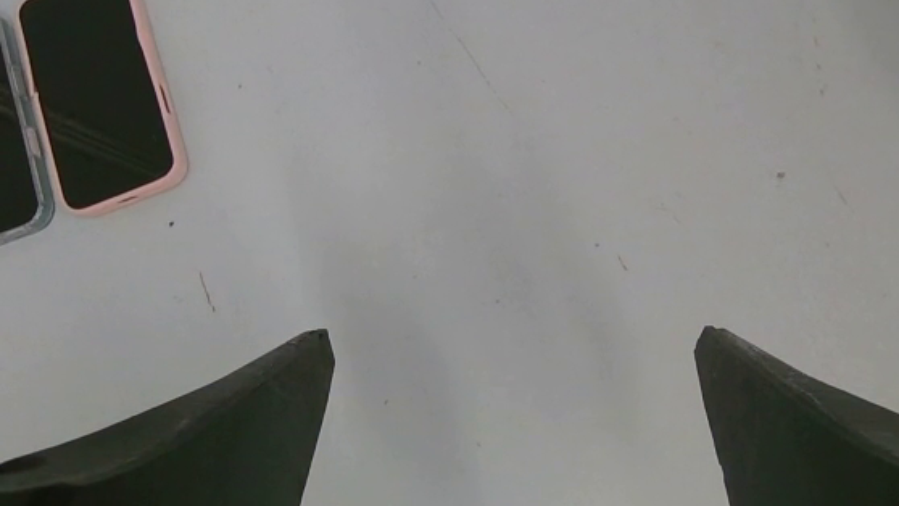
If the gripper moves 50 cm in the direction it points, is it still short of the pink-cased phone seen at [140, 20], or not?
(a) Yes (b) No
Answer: b
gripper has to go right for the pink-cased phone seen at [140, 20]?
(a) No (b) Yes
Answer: a
